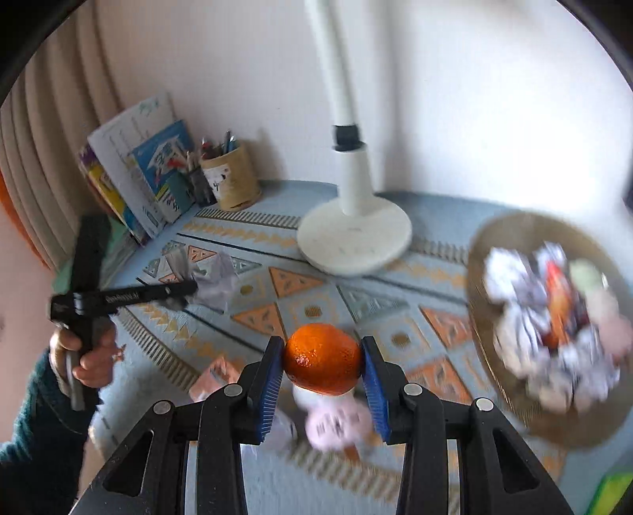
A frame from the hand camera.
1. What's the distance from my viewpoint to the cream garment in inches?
No cream garment in this image
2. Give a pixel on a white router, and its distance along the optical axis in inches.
Not in view
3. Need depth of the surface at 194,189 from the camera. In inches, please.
18.3 inches
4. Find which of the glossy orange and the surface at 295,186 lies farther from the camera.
The surface at 295,186
